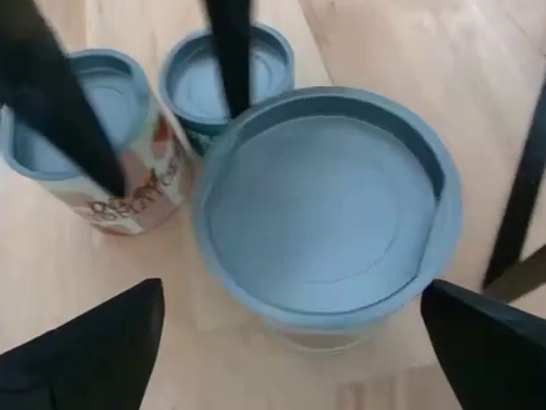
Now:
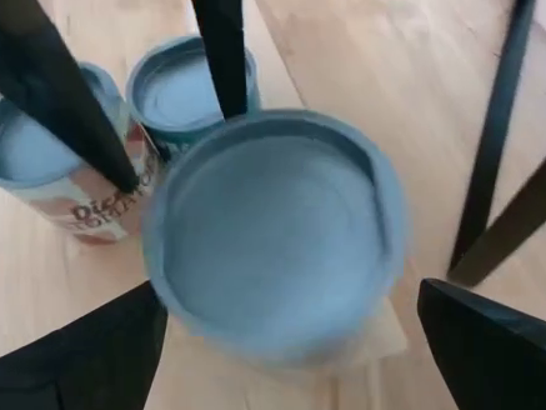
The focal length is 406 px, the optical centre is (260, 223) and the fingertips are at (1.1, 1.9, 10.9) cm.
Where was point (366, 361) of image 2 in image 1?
[393, 371]
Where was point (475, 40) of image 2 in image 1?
[525, 40]
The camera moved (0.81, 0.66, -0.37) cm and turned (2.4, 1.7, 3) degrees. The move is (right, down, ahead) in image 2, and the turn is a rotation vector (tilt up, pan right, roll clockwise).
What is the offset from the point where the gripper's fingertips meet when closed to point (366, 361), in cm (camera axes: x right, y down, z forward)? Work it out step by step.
In image 1: (393, 371)
Lens distortion: small
Corrected for the turn = (393, 371) rotated by (-2.4, -1.7, -3) degrees = (390, 382)
Parallax in x = 390 - 366 = 24 px
Pixels from centre = 390 - 260 = 130 px
Depth = (focal length × move right - pixels from centre × move ahead) / parallax = (406 × 0.81 - 130 × (-0.37)) / 24 = (328.86 - (-48.1)) / 24 = 376.96 / 24 = 15.7 cm
Right of the camera = (x - centre x) × depth / focal length = (366 - 260) × 15.7 / 406 = 4.1 cm
Down from the camera = (y - centre y) × depth / focal length = (361 - 223) × 15.7 / 406 = 5.3 cm
From the fingertips = (right, down, depth) - fingertips = (4.1, 5.3, 15.7) - (1.1, 1.9, 10.9) = (3.0, 3.4, 4.8) cm
If I closed now, would that point be between the fingertips? no
